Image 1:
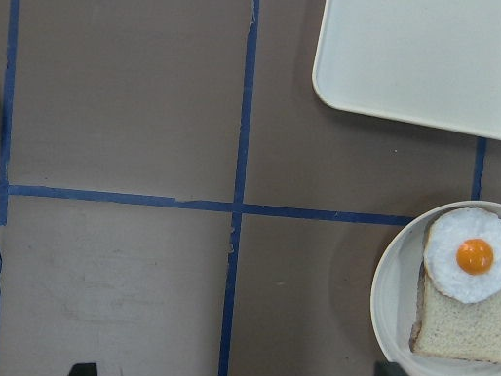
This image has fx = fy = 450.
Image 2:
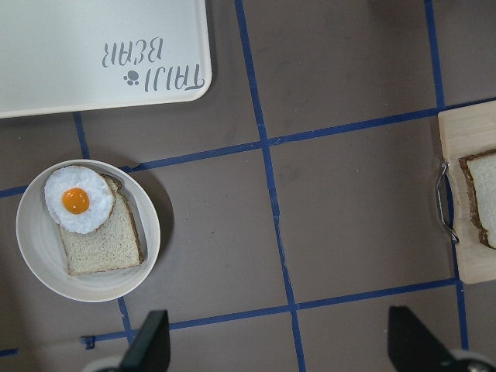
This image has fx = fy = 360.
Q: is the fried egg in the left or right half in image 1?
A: Right
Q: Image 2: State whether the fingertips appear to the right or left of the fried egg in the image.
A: Right
